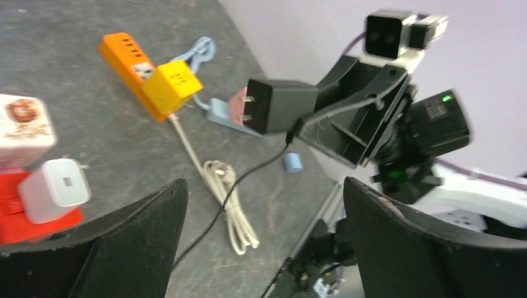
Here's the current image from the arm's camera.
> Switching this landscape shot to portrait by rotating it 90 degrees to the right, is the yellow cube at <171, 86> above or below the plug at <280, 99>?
above
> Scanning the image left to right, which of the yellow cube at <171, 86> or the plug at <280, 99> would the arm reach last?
the plug
